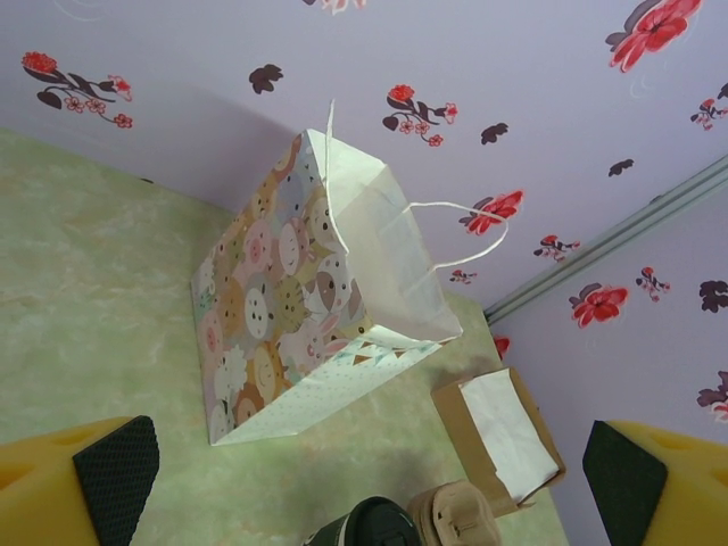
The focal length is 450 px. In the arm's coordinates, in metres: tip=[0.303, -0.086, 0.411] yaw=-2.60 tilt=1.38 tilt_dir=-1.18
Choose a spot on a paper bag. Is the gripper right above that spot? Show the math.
Paper bag: at (307, 307)
Spot straight below the gripper: below the image
Error right in the image ≈ 0.076 m
Error up in the image ≈ 0.202 m
Image right, in the arm's axes = (cos(yaw), sin(yaw)) = (cos(-2.60), sin(-2.60)) = (-0.857, -0.516)
Image up, in the arm's axes = (-sin(yaw), cos(yaw)) = (0.516, -0.857)
Move = error right × image right + error up × image up = 0.076 × (-0.857, -0.516) + 0.202 × (0.516, -0.857) = (0.039, -0.212) m
Target = tip + move = (0.303, -0.086) + (0.039, -0.212) = (0.342, -0.298) m
Length of the move = √(0.039² + (-0.212)²) = 0.216 m
Lined up (within 0.02 m)? 0.216 ≥ 0.02, so no
